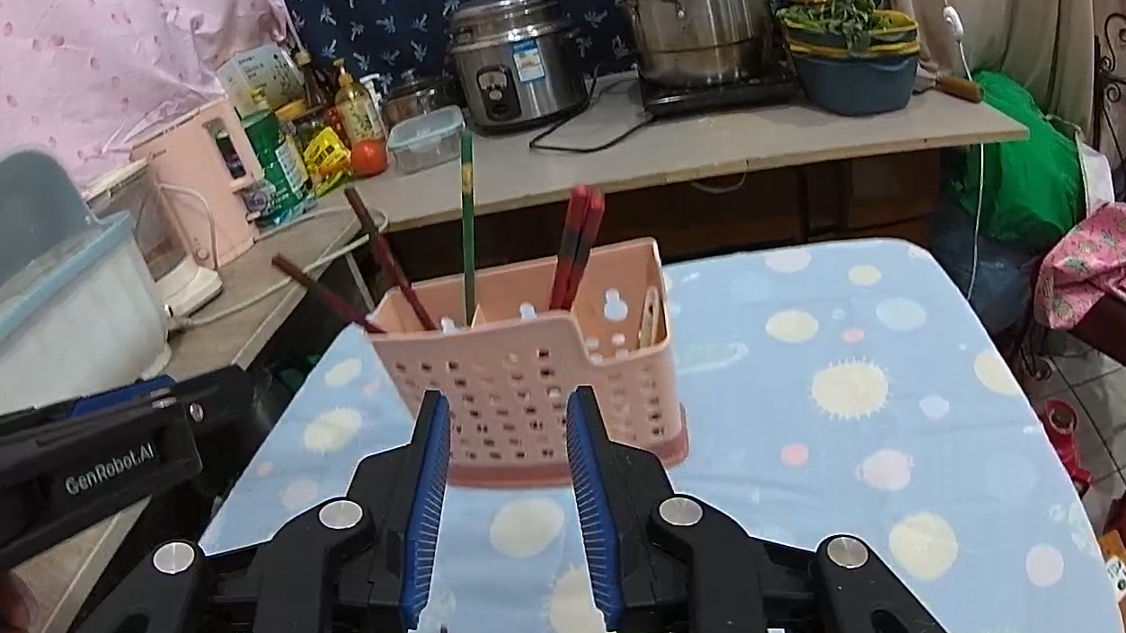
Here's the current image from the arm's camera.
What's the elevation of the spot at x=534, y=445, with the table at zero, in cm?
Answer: approx. 4.2 cm
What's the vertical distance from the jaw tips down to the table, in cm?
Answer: approx. 22.2 cm
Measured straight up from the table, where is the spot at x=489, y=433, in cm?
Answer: approx. 5.6 cm
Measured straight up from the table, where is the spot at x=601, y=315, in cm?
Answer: approx. 9.7 cm
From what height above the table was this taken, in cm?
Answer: approx. 31.3 cm
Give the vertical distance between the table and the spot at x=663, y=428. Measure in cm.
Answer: approx. 3.6 cm
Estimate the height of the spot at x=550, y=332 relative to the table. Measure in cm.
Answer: approx. 13.4 cm
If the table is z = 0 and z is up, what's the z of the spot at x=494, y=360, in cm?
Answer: approx. 12.0 cm
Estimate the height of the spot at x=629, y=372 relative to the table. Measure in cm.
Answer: approx. 9.3 cm
